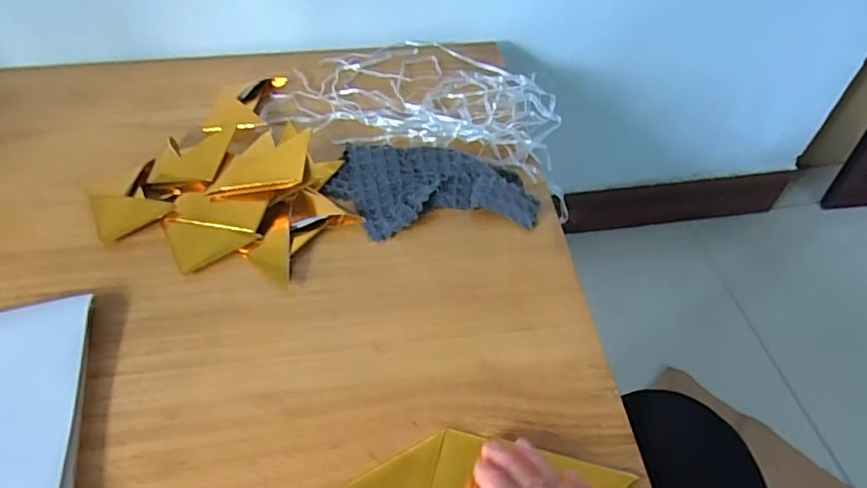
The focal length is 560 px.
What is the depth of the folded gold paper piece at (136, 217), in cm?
56.0
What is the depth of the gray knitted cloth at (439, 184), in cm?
57.1
